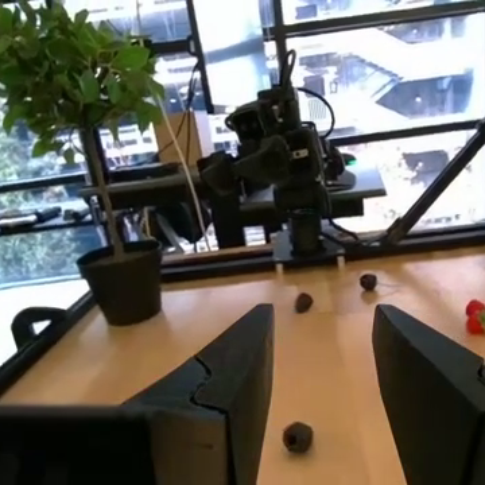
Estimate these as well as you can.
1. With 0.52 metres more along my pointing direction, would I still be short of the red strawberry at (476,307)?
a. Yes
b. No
b
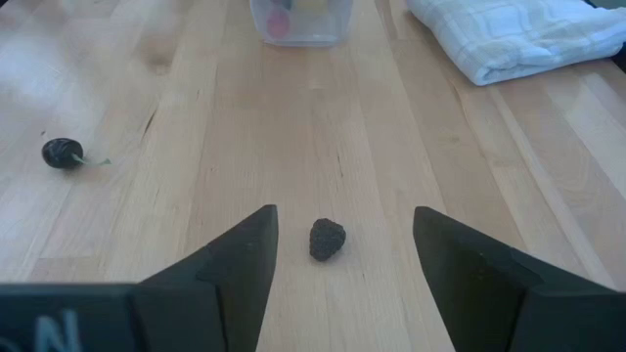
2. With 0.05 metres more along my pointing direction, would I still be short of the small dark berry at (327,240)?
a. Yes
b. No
a
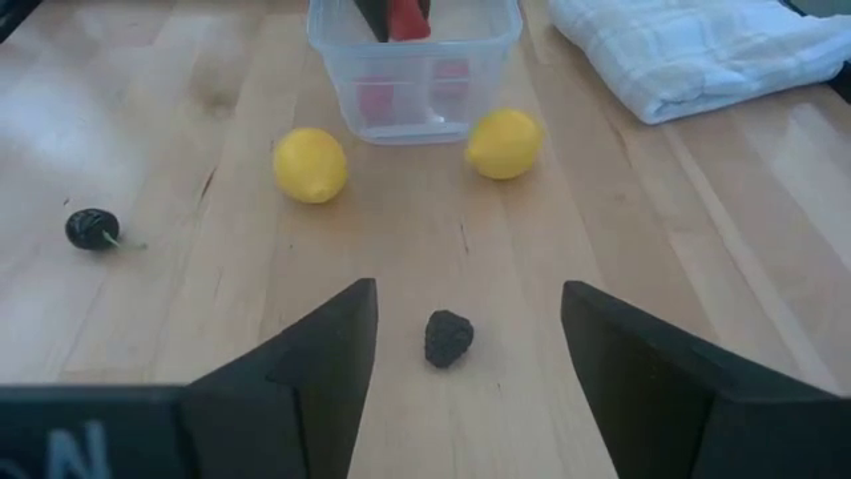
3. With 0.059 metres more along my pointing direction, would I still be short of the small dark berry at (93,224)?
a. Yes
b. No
a
